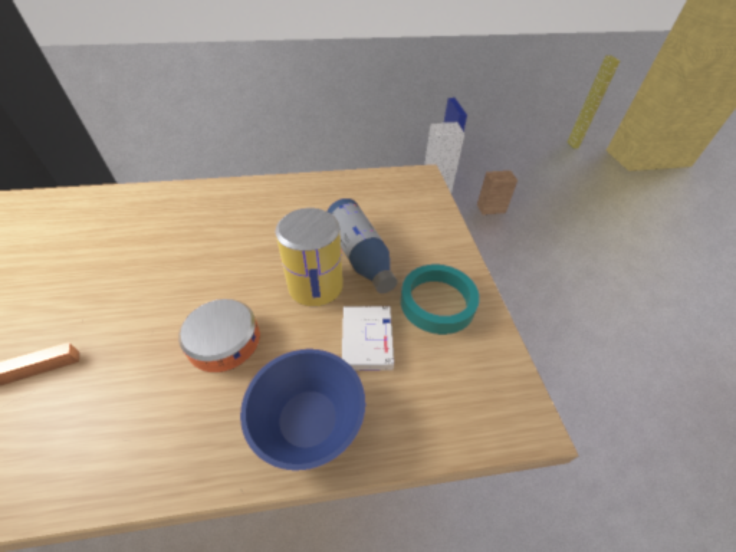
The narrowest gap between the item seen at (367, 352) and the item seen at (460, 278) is 1.8cm.
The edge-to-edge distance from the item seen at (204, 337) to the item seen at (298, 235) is 5.6cm.
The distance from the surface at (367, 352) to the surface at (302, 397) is 8.6cm.
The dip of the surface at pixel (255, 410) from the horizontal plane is 57 degrees.
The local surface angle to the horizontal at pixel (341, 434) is 55 degrees.
